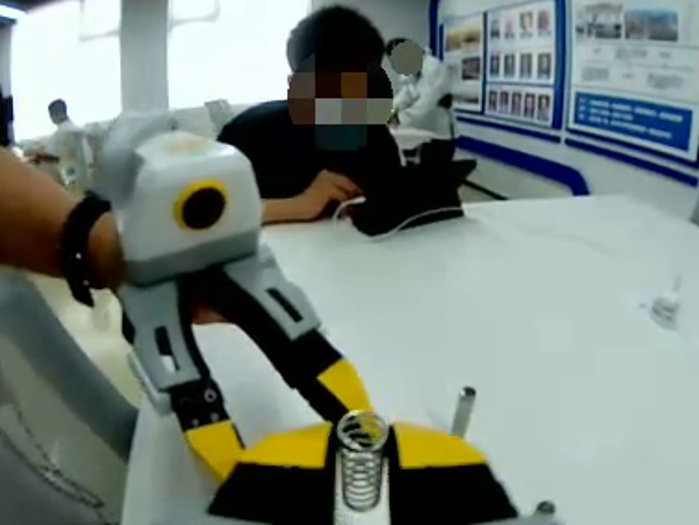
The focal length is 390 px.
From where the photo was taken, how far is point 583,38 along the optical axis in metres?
2.032

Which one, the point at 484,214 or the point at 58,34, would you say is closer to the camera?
the point at 484,214

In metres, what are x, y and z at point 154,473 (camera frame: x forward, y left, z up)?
(0.232, 0.144, -0.157)

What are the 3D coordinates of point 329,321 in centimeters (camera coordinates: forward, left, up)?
(42.6, 2.3, -6.5)

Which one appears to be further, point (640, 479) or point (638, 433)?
point (638, 433)

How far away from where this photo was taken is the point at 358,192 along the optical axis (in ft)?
2.432

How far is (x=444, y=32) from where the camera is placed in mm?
3882

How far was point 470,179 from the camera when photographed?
3928 millimetres

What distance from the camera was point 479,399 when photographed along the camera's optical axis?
0.307 metres

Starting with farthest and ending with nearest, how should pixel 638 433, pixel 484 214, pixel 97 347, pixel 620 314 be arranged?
pixel 97 347, pixel 484 214, pixel 620 314, pixel 638 433

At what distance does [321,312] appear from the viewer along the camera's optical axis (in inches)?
17.50

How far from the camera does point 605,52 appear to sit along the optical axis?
1.891 meters

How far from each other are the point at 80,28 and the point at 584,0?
5235 mm

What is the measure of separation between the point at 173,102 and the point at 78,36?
1.651 metres

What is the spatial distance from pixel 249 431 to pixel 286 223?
0.491 meters

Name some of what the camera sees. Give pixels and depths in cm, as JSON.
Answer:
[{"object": "person", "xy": [323, 153], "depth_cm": 75.5}]

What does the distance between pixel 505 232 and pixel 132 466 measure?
0.660 metres

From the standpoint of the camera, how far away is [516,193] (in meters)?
3.224
